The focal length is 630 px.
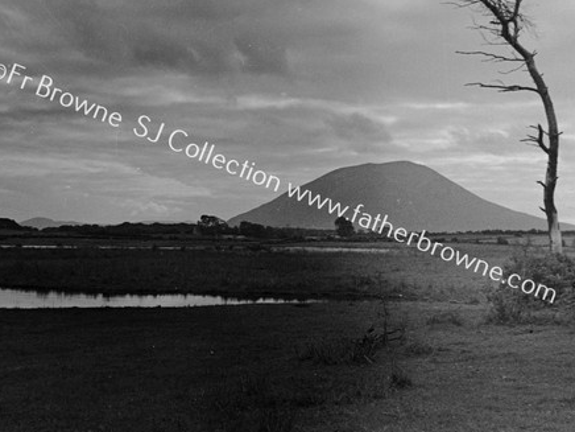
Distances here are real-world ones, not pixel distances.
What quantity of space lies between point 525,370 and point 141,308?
15.4 metres

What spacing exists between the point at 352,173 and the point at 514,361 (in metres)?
21.1

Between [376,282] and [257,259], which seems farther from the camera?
[257,259]

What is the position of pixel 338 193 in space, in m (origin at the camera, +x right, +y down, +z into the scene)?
(2.74, -1.21, 34.02)

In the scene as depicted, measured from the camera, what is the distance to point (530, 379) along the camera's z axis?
11646mm

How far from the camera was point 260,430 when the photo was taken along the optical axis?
8.76m

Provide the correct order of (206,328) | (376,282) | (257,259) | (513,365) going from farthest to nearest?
(257,259)
(376,282)
(206,328)
(513,365)

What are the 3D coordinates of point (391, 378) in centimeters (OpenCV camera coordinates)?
(189, 296, 1153)

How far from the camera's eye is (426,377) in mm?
12065

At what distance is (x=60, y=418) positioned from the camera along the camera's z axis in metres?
9.39

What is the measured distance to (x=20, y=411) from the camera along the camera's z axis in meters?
9.70

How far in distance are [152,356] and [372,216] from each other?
1776 centimetres

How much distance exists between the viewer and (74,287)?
35.9 metres

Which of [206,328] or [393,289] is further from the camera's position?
[393,289]

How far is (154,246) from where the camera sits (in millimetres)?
75318

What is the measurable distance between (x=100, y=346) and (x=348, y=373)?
21.5ft

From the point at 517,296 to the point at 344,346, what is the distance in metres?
6.91

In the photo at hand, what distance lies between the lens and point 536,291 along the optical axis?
19190mm

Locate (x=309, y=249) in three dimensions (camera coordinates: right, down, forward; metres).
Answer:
(2.39, 3.65, 69.35)

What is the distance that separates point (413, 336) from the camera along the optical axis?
54.6ft

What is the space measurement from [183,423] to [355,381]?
12.8ft

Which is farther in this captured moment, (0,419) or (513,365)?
(513,365)

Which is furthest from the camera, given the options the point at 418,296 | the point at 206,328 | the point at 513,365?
the point at 418,296
